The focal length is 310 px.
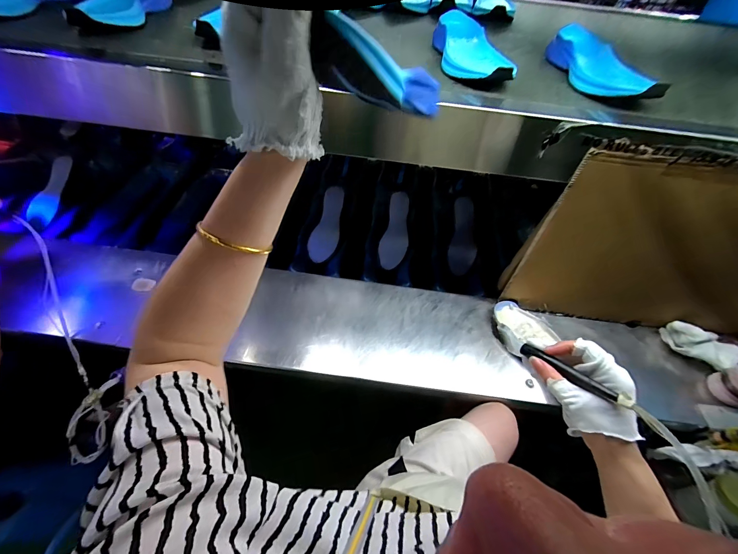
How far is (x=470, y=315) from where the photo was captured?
73.4 centimetres

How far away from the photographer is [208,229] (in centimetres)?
24.1

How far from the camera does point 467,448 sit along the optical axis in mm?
538

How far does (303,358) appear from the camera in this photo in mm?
640

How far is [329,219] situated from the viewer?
2.896 feet

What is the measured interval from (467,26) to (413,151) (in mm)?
393

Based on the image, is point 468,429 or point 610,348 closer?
point 468,429

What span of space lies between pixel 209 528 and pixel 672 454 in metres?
0.90

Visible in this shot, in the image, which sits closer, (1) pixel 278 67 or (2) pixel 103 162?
(1) pixel 278 67

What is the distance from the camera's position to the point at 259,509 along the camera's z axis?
0.17m

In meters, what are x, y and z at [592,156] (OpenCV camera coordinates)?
(0.328, -0.177, 0.459)

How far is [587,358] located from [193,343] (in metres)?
0.39

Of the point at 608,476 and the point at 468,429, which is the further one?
the point at 468,429

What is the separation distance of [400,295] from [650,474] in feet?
1.65

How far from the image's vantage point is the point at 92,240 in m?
0.86

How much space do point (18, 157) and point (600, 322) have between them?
1831 mm

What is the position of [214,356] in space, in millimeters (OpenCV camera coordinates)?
(-136, 70, 274)

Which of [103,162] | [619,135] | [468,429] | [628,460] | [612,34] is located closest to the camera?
[628,460]

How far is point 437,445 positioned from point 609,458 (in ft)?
0.96

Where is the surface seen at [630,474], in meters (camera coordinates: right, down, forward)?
(0.250, 0.188, 0.299)

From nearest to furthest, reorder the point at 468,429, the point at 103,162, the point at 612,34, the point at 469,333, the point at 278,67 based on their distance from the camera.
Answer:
1. the point at 278,67
2. the point at 468,429
3. the point at 469,333
4. the point at 612,34
5. the point at 103,162

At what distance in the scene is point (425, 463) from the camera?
520 mm

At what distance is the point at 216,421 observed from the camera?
0.721 ft
